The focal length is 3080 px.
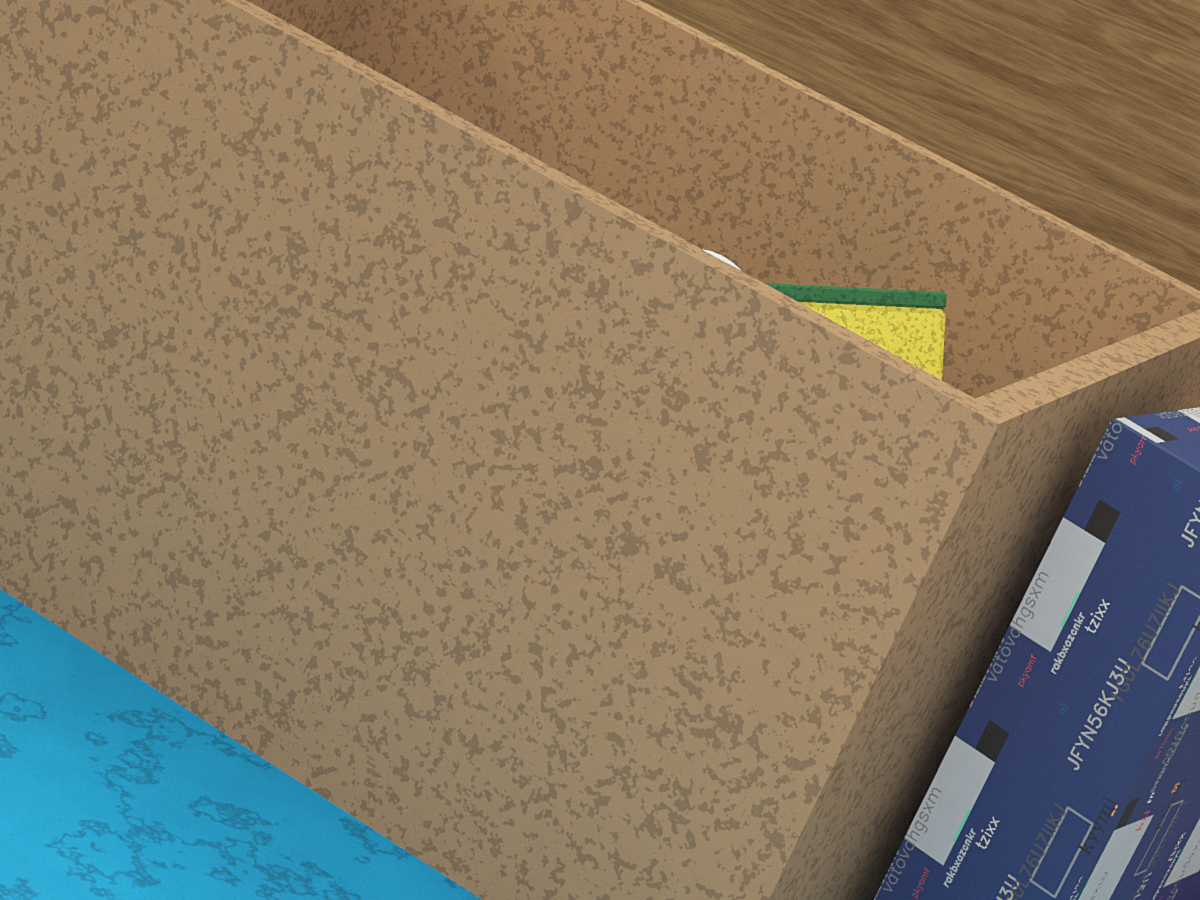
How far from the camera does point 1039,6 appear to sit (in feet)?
14.442

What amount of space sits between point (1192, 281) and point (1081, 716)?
11.701 ft

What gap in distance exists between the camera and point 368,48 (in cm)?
128.4

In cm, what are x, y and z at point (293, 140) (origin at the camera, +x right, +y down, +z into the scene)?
(-9.7, -9.8, 97.3)

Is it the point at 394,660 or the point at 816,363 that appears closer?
the point at 816,363

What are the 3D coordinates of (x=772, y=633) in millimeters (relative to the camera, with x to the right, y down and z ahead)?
(52, 55, 926)

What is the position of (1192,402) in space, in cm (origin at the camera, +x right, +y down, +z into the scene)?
(22.0, -1.8, 114.2)

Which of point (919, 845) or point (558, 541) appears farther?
point (919, 845)

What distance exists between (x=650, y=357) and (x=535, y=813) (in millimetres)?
152

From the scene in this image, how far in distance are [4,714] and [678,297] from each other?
25.2cm

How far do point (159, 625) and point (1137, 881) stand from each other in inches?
13.36

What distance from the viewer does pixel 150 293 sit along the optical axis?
100.4 cm

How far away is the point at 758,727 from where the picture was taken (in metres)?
0.932

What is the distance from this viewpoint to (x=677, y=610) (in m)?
0.939

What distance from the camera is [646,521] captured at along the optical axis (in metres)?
0.939

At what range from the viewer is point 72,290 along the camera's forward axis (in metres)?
1.017

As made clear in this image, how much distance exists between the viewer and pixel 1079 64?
441.2 centimetres

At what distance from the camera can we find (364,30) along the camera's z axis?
4.212 feet

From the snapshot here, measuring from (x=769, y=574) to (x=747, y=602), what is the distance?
12 mm

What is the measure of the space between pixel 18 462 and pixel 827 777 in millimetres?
302
